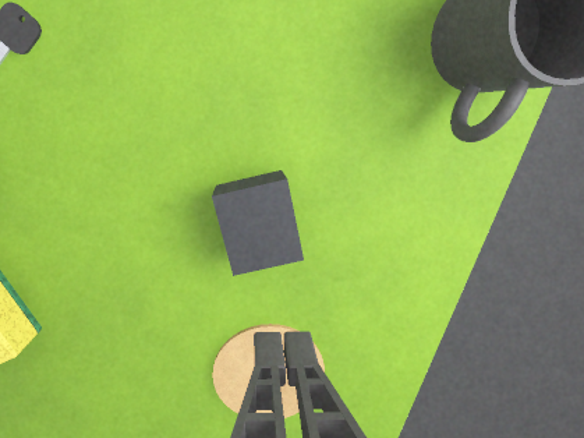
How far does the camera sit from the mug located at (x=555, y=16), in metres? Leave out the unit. 0.250
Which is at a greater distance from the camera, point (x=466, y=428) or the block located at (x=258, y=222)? point (x=466, y=428)
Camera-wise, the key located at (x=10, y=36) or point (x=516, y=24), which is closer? key located at (x=10, y=36)
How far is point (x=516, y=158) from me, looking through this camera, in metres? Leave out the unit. 0.294
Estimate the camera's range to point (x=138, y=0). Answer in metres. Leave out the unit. 0.225
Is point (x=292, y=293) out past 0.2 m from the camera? Yep.
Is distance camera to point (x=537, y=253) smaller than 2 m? Yep.
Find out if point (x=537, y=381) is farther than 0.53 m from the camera Yep.
